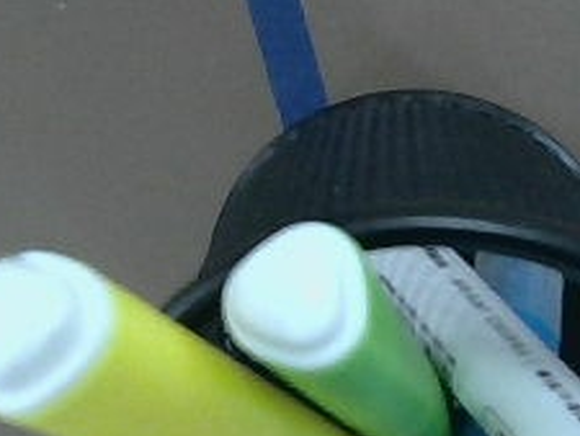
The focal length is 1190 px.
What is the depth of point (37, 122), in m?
0.235
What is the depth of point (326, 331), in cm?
11.8
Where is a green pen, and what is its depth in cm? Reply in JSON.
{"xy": [308, 308], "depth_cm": 11.7}
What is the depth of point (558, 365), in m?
0.152
